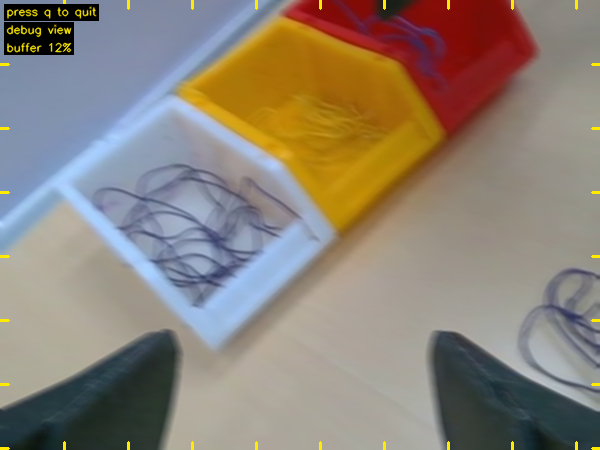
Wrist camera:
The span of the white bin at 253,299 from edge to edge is 11.9 cm.
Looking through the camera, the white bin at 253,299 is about 39.3 cm away.
